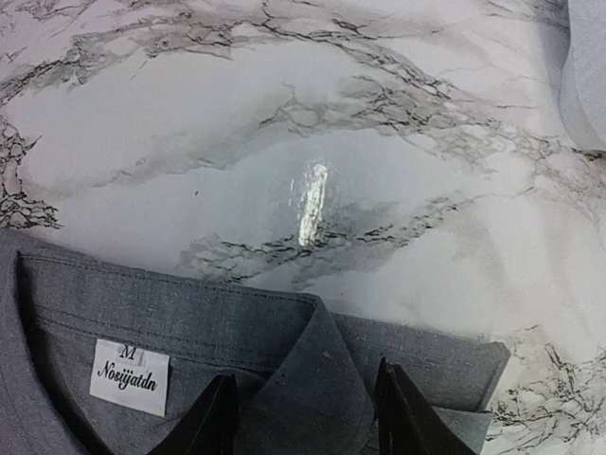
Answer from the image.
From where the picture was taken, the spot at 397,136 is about 137 mm away.
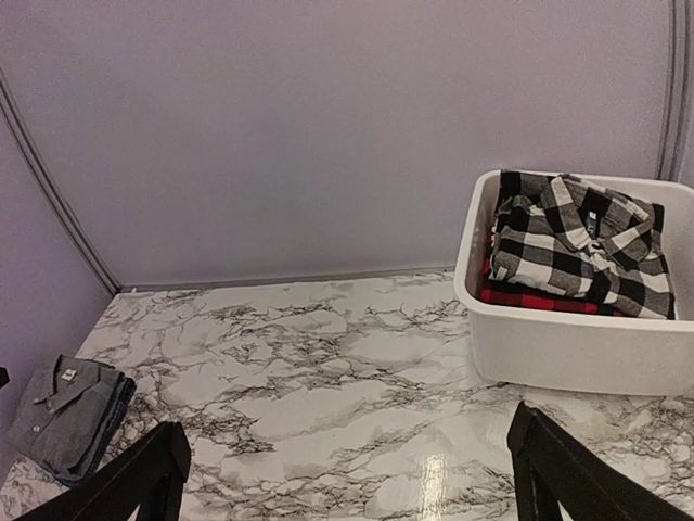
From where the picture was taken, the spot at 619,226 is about 403 mm away.
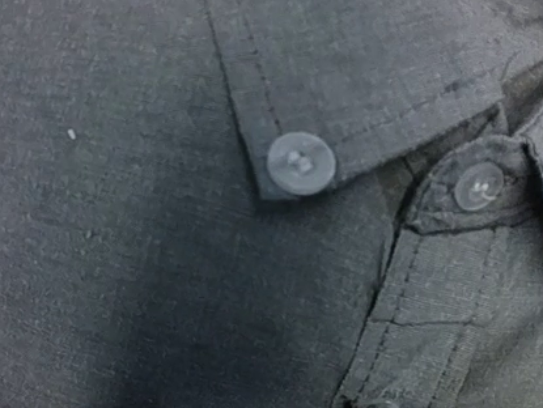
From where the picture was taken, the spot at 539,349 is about 84 mm away.
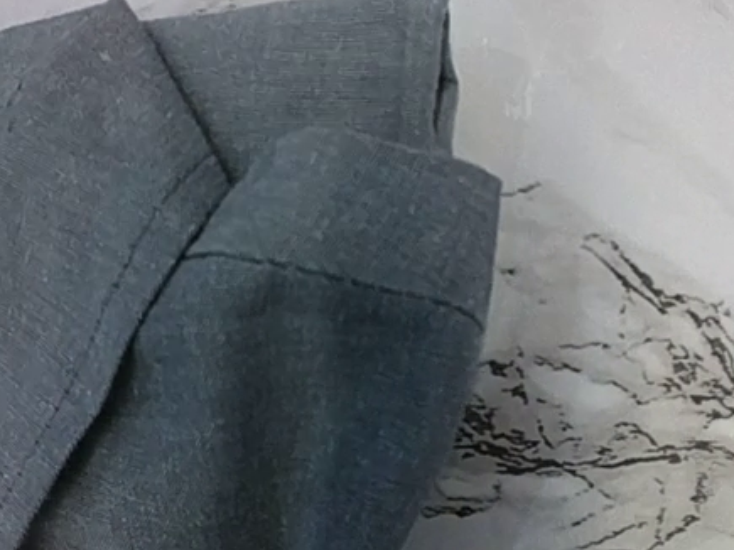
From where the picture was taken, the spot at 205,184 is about 83 mm away.
